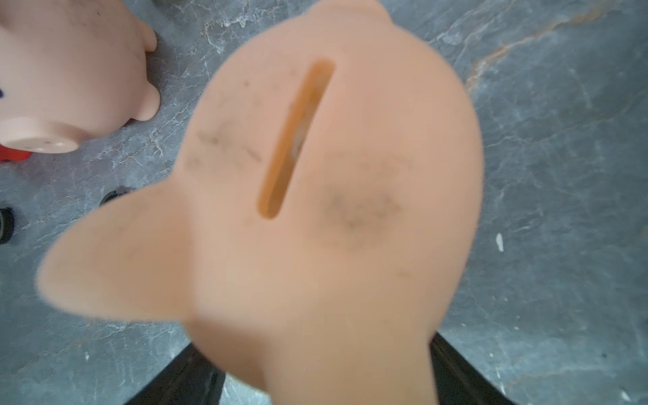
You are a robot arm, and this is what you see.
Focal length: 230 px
Is 10 cm more than the distance from the fingertips to the peach-tan piggy bank at pixel (75, 86)? Yes or no? Answer: No
